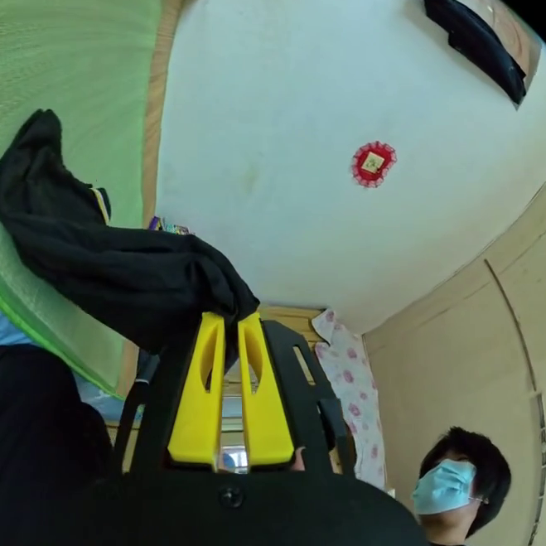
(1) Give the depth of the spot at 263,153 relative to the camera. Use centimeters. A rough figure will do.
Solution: Approximately 122 cm.
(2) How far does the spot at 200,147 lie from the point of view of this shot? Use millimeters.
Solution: Approximately 1117 mm.
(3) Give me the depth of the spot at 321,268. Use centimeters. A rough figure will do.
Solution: Approximately 209 cm.
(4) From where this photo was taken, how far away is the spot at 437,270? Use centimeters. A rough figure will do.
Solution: Approximately 229 cm.
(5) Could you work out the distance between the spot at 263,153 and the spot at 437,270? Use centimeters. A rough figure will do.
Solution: Approximately 223 cm.
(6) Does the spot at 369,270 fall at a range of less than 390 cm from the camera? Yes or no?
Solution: Yes.
